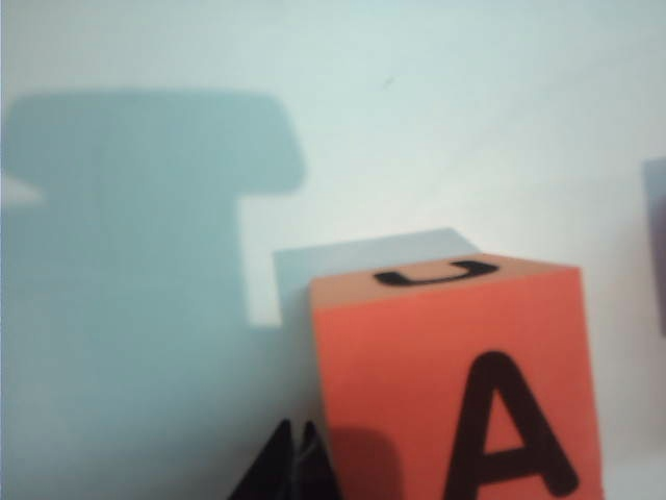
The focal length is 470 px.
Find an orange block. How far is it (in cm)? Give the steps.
Location: (456, 377)
Opposite edges: (324, 402), (590, 371)
Span in the image = sqrt((590 - 324)^2 + (402 - 371)^2) = 268 px
True span: about 4.8 cm
Distance = focal length * true span / span in the image = 470 * 4.8 / 268 = 8.4 cm
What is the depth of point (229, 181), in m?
0.14
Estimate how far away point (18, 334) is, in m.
0.14
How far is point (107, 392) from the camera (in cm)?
14.0
